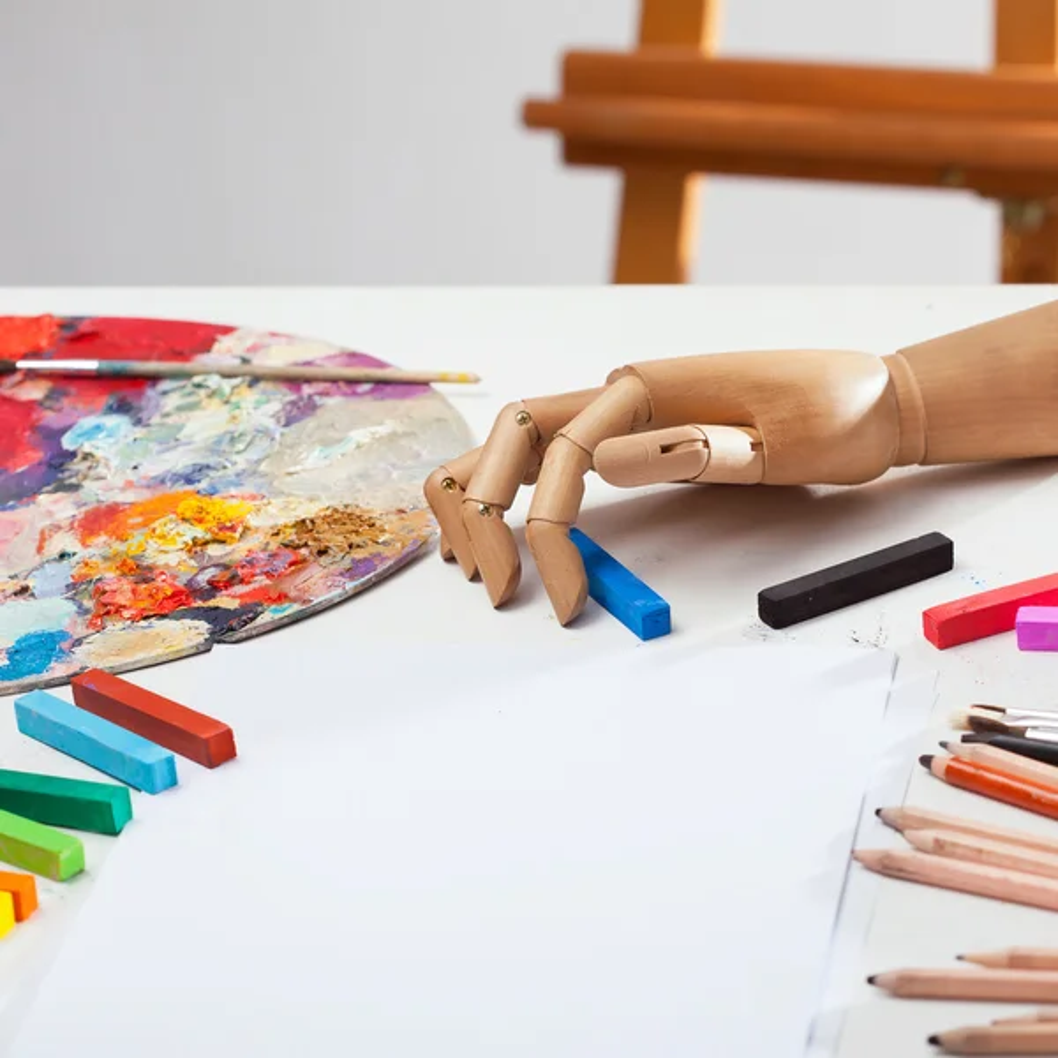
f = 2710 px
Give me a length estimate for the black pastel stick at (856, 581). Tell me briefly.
Around 6.1 cm long.
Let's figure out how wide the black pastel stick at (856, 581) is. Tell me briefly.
roughly 1.2 cm
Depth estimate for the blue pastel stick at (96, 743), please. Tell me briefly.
About 74.9 cm from the camera.
